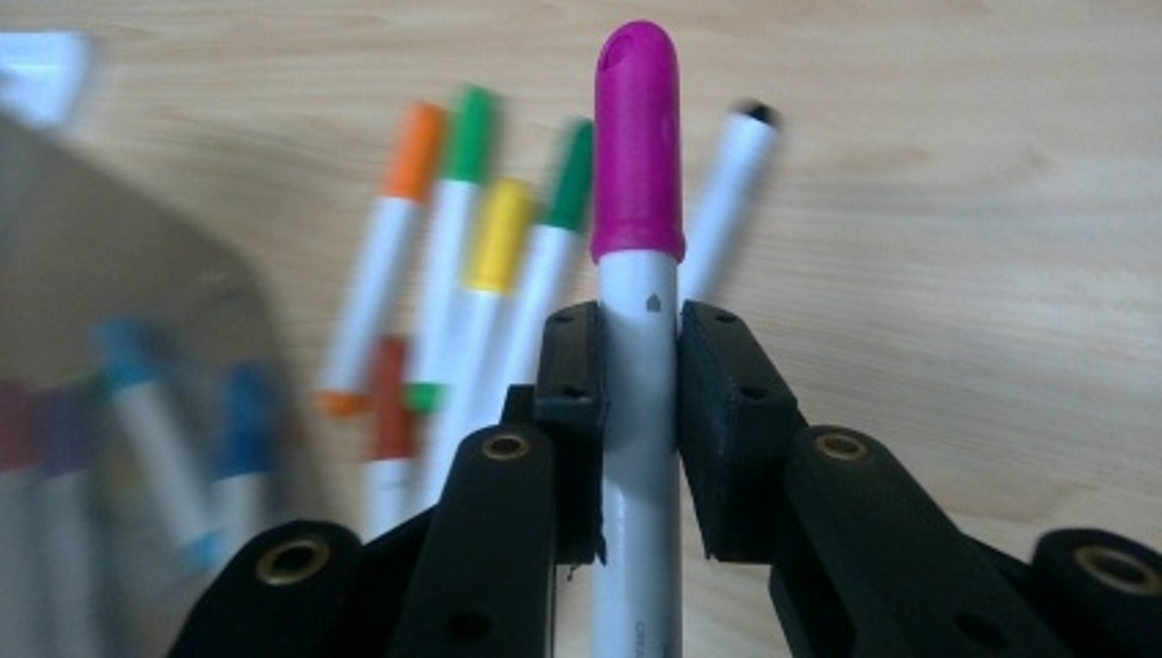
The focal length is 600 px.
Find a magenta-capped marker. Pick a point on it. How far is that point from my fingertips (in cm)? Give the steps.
Where the fingertips would meet: pixel (627, 363), depth ≈ 11.2 cm
Magenta-capped marker: pixel (637, 206), depth ≈ 10.3 cm
Ahead = object depth - fingertip depth = 10.3 - 11.2 = -0.9 cm
Right of the fingertips ≈ 0.1 cm
Down from the fingertips ≈ -2.8 cm
Total distance = sqrt(ahead^2 + right^2 + down^2) = sqrt((-0.9)^2 + 0.1^2 + (-2.8)^2) = 2.9 cm
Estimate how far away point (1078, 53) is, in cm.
18.7
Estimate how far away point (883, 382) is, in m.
0.177
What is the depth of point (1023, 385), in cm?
16.6
